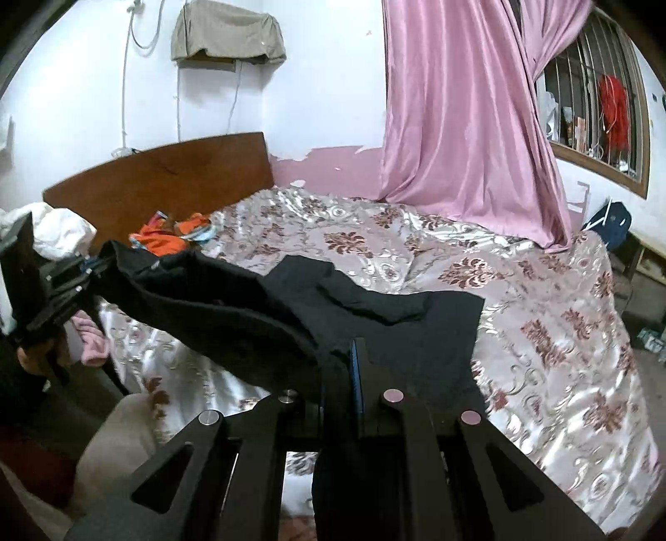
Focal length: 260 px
The point at (x=478, y=331) sits 46 centimeters from the camera.
The estimated depth of the point at (x=180, y=164) from the camera is 105 centimeters.
Taking depth into account, the point at (x=180, y=164) and the point at (x=200, y=368) are 111 centimeters apart.
The point at (x=200, y=368) sits 44 centimeters from the camera.
Measured from the camera, the point at (x=399, y=399) is 7 centimeters away.
